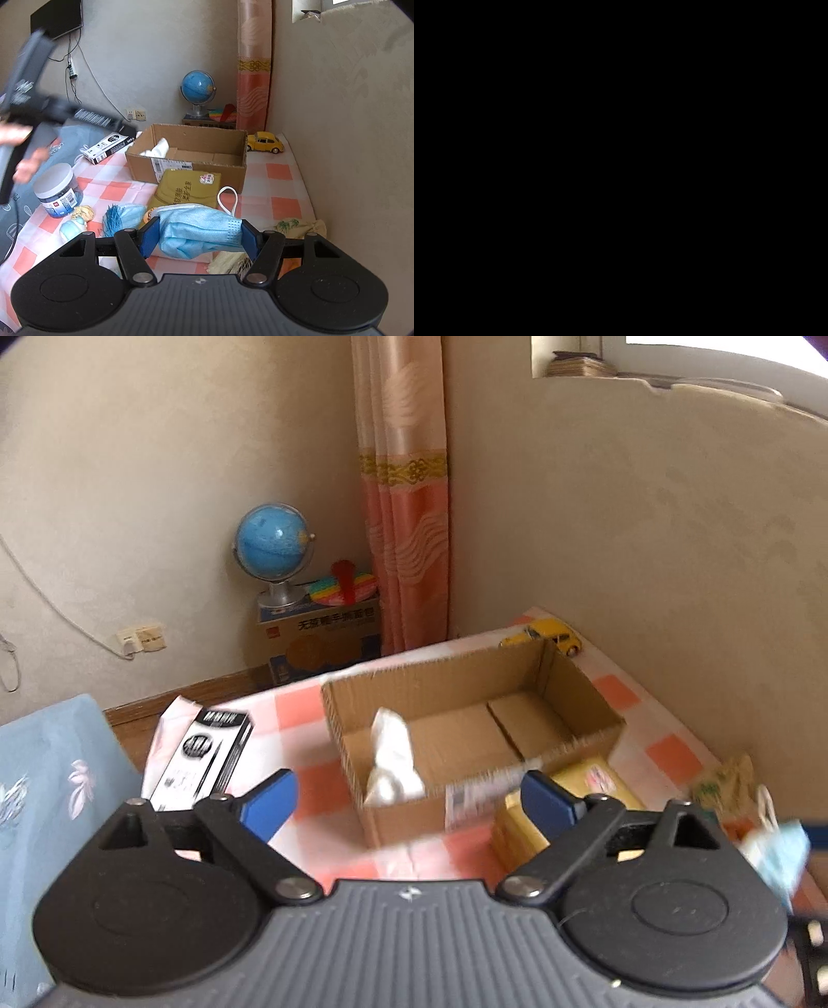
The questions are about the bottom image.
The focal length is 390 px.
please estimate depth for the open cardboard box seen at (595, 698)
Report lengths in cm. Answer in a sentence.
Relative to the camera, the open cardboard box seen at (595, 698) sits at a depth of 31.5 cm.
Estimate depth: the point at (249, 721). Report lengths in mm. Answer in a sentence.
The point at (249, 721) is at a depth of 380 mm.
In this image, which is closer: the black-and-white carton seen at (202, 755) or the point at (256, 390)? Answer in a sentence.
Of the black-and-white carton seen at (202, 755) and the point at (256, 390), the camera is closer to the black-and-white carton seen at (202, 755).
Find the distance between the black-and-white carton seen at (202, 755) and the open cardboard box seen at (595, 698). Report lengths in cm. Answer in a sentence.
The distance separating the black-and-white carton seen at (202, 755) and the open cardboard box seen at (595, 698) is roughly 37.2 cm.
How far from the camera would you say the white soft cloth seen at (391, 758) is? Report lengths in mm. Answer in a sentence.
The white soft cloth seen at (391, 758) has a depth from the camera of 291 mm.
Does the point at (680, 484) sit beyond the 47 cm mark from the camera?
no
